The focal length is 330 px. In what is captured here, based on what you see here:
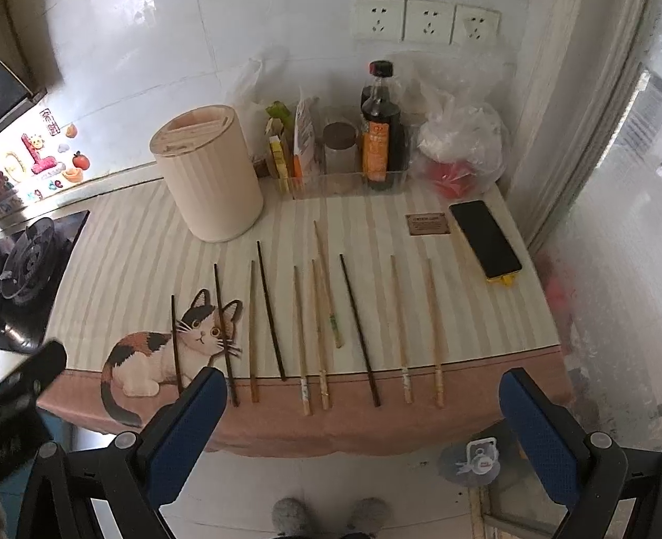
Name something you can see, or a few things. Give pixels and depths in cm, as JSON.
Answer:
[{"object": "cream cylindrical utensil holder", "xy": [208, 172], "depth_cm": 52.0}, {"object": "plastic bag", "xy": [461, 141], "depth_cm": 54.2}, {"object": "phone", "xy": [484, 238], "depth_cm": 58.8}, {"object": "small card", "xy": [427, 223], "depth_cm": 64.6}, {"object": "striped counter mat", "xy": [145, 246], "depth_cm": 68.2}]

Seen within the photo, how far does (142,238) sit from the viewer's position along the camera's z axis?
27.52 inches

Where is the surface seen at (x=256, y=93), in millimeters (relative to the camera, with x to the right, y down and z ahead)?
(-177, -400, 653)

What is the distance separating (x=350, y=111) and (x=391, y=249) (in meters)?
0.35

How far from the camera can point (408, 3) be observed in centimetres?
47.7

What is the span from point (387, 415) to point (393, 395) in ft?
0.11

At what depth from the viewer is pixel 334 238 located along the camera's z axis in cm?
64.3

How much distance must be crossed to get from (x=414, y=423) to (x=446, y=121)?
0.54 m

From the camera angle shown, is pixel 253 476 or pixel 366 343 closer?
pixel 366 343

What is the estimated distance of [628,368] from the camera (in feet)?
1.33

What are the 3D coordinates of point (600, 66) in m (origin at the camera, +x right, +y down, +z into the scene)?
(0.492, -0.393, 0.355)

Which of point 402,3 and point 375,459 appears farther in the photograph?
point 375,459

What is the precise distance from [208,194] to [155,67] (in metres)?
0.38

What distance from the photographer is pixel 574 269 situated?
23.45 inches

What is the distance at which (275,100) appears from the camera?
0.67 m

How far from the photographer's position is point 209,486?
1.14m

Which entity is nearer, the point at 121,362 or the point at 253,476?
the point at 121,362

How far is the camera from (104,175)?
796 mm
